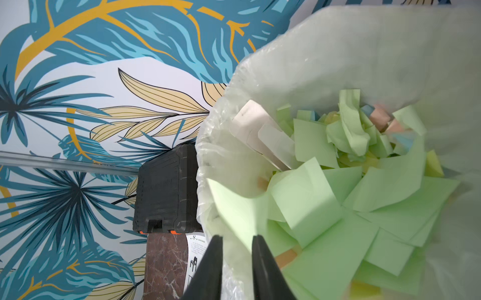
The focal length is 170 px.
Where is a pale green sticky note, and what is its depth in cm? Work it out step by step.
Pixel: (323, 269)
Edges: (315, 239), (356, 269)
Size in pixels = √((356 − 315)² + (269 − 239)²) = 51 px
Actual size ≈ 4.2 cm
Depth = focal length × actual size ÷ size in pixels = 170 × 4.2 ÷ 51 = 14.0 cm
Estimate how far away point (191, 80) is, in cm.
38.3
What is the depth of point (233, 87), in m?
0.190
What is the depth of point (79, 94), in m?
0.380
